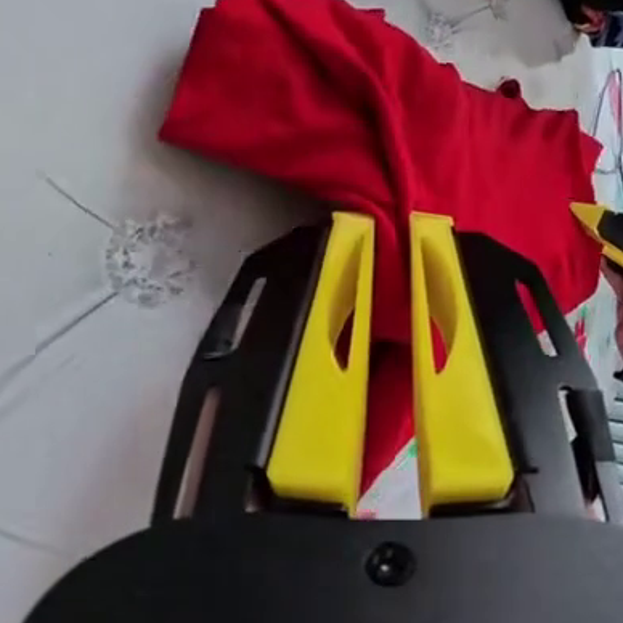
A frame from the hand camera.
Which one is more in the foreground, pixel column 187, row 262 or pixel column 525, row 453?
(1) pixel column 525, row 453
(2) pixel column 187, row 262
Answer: 1
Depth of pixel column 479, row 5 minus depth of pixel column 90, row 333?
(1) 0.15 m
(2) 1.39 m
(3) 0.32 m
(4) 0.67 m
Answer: 1
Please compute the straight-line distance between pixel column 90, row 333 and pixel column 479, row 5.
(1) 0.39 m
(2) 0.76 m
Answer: 1
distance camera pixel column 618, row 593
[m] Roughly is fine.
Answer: 0.04 m.
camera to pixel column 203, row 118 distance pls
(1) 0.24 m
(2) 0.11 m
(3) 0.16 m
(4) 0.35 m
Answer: 3
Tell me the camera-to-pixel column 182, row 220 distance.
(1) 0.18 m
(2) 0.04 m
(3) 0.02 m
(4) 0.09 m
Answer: 1
